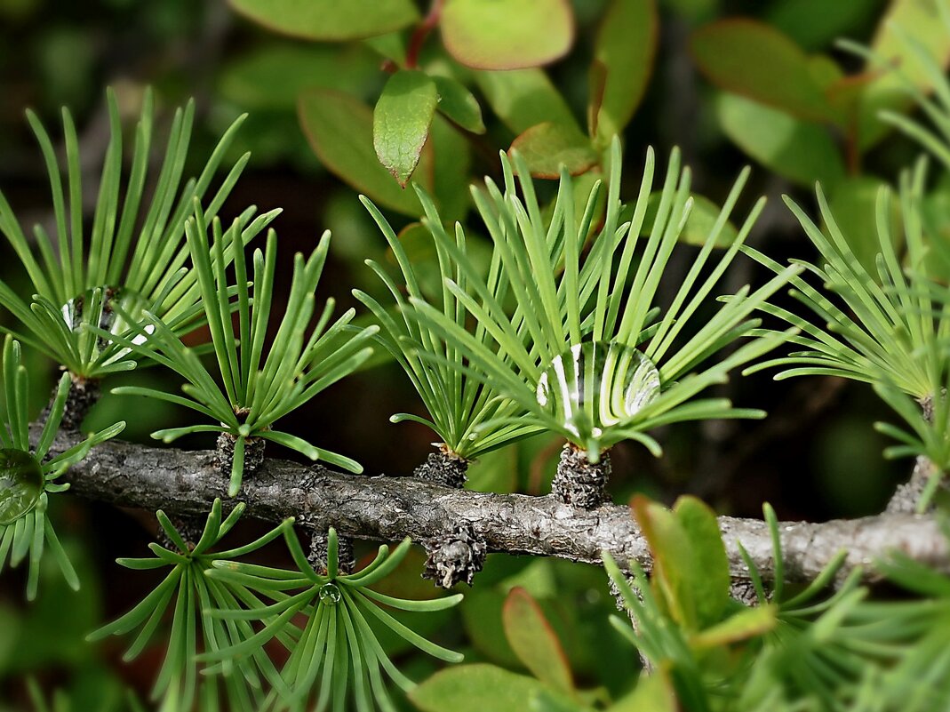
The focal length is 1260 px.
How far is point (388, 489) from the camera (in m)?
0.085
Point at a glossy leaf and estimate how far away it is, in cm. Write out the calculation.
Pixel: (760, 67)
Opposite edges: (696, 32), (832, 110)
Apparent span = √((832 - 696)² + (110 - 32)²) = 157 px
Real span ≈ 1.4 cm
Depth = focal length × real span / apparent span = 1260 × 1.4 / 157 = 11.2 cm
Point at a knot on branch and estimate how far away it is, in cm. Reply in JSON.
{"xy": [580, 478], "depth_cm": 8.2}
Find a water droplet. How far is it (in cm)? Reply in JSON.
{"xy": [597, 386], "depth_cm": 7.8}
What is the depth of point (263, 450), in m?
0.086
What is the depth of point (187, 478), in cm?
8.8
